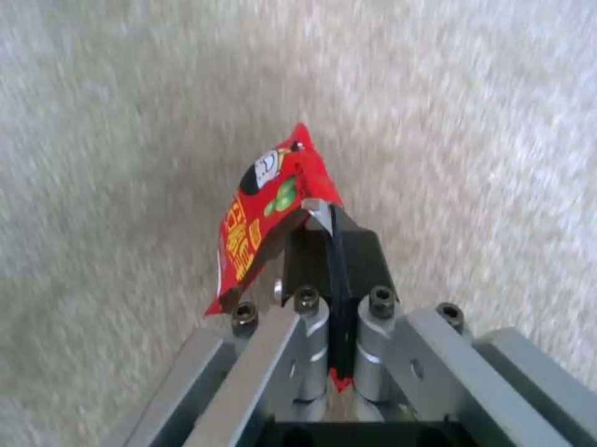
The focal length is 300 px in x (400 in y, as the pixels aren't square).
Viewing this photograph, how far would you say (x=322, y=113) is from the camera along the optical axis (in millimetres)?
203

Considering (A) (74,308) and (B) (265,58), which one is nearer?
(A) (74,308)

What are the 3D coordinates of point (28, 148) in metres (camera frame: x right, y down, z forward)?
(-0.164, -0.034, 0.182)

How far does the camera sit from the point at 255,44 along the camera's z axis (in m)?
0.217

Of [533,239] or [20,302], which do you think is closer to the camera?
[20,302]

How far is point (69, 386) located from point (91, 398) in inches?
0.46

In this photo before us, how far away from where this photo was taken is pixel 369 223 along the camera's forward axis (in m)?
0.181

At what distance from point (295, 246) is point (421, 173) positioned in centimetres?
11.8

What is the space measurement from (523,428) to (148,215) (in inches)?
6.98

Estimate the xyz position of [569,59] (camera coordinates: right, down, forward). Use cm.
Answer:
(21.5, -9.7, 23.9)

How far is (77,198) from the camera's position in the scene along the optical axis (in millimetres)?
174

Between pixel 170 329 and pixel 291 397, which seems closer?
pixel 291 397

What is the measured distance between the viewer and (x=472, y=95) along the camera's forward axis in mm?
220

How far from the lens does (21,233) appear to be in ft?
0.543

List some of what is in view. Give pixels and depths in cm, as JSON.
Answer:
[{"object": "small red snack packet", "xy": [267, 211], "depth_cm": 12.8}]

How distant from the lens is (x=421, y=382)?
76 millimetres

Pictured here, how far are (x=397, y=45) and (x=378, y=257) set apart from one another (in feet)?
0.543

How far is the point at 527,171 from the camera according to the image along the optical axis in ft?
0.667
